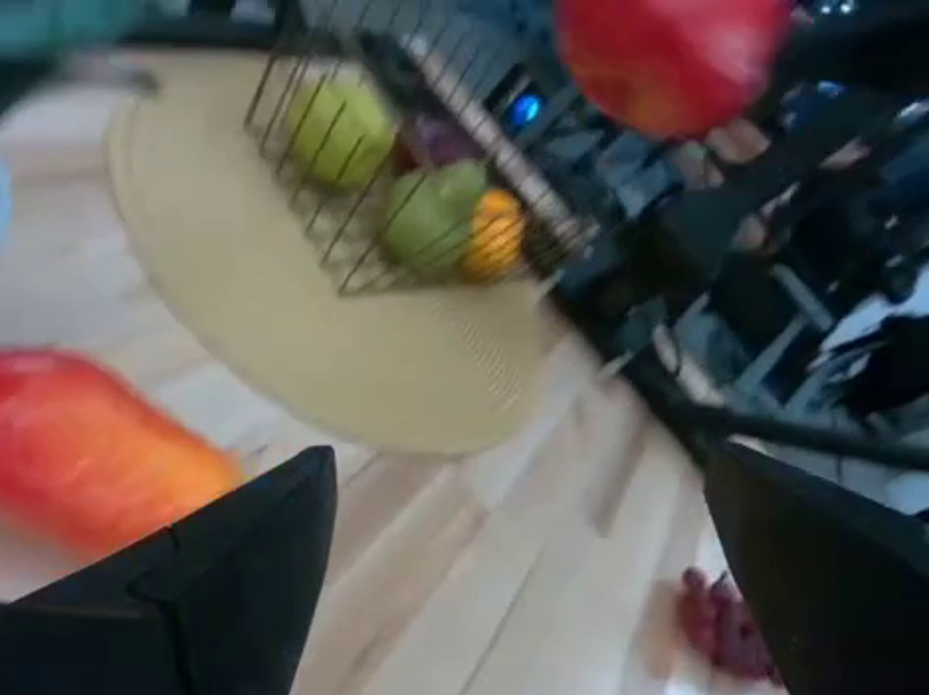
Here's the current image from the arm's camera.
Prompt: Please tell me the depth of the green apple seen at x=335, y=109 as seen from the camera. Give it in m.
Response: 0.450 m

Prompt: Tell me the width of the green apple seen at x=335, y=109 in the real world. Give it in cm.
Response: 8.2 cm

